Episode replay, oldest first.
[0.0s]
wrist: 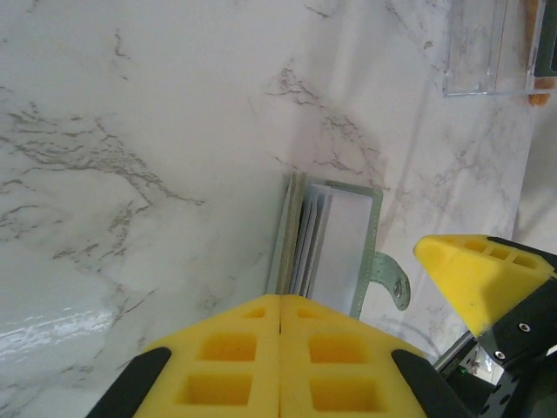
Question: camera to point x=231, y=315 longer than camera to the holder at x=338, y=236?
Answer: no

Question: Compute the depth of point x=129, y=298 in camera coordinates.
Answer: about 11.9 centimetres

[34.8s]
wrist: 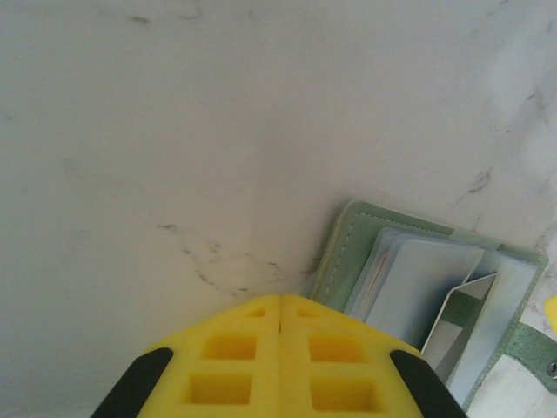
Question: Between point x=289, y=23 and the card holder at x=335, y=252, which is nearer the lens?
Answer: point x=289, y=23

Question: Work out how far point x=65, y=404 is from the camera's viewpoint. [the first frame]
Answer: about 11.1 centimetres

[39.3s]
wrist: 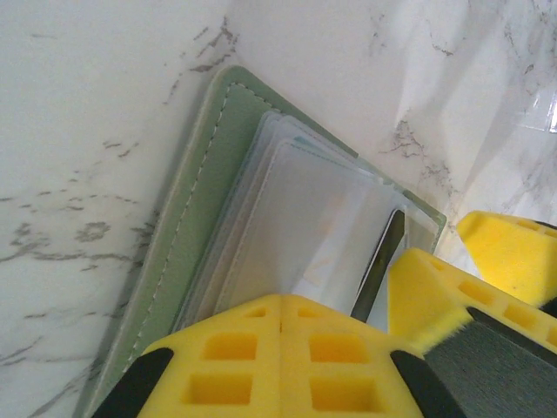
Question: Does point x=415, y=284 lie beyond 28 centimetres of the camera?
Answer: no

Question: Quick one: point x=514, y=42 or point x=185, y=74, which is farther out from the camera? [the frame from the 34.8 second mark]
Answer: point x=514, y=42

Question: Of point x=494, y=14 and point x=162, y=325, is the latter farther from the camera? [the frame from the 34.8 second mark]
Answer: no

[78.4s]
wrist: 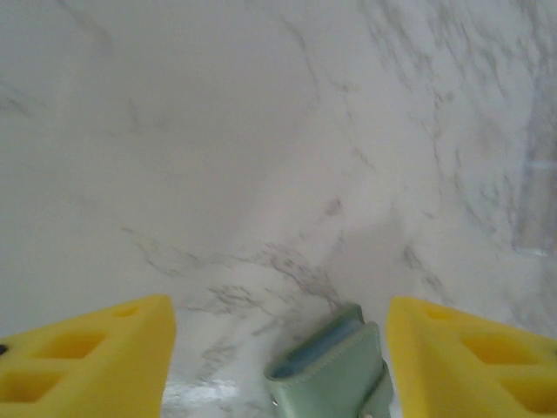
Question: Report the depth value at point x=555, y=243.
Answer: about 45.0 centimetres

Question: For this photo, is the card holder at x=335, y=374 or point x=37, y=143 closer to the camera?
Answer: point x=37, y=143

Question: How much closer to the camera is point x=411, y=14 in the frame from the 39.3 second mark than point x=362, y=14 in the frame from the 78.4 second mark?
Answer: 9.6 centimetres

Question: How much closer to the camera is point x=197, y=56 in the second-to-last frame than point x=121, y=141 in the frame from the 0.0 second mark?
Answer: 3.9 centimetres

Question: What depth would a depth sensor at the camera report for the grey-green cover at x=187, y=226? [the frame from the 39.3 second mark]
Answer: about 7.9 centimetres

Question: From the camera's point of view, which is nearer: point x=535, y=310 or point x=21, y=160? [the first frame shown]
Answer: point x=21, y=160

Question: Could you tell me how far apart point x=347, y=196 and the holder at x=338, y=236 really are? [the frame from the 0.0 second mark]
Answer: about 2.2 centimetres

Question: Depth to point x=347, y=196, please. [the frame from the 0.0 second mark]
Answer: about 17.9 centimetres

